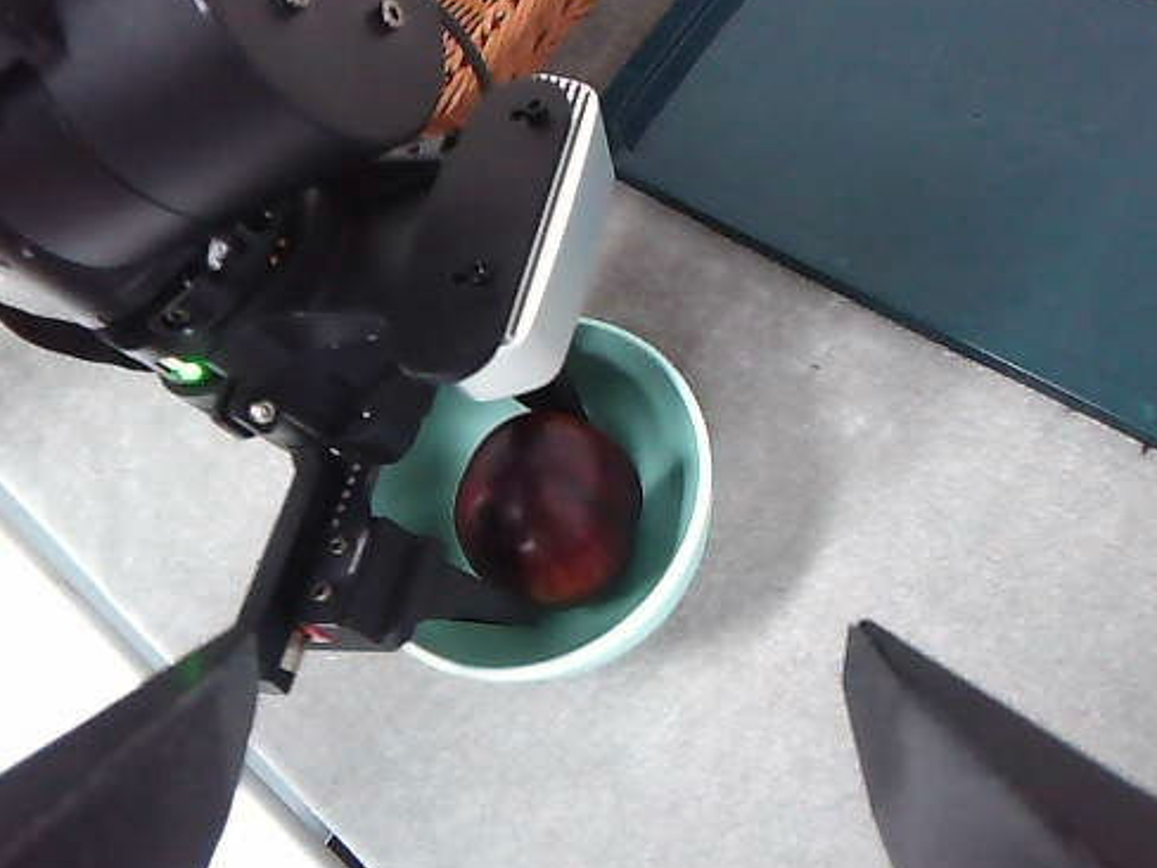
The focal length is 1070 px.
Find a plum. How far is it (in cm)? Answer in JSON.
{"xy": [546, 506], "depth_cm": 31.2}
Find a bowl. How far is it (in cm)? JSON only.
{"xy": [681, 456], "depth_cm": 32.8}
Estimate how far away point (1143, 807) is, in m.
0.081
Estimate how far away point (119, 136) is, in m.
0.170
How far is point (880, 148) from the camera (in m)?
0.395
